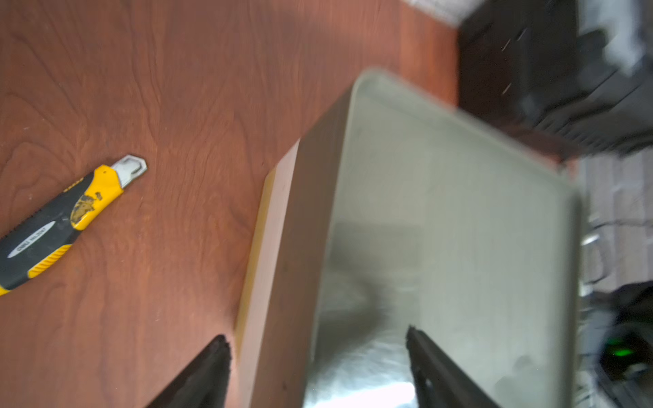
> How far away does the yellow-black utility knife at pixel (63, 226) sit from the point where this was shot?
around 20.3 centimetres
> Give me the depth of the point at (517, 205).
around 14.7 centimetres
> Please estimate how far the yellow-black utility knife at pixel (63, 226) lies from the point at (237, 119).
around 19.1 centimetres
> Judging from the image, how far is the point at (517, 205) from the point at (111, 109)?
around 36.6 centimetres
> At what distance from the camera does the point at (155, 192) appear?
around 24.7 centimetres
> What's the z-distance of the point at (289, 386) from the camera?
around 9.2 centimetres
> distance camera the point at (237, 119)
around 28.3 centimetres
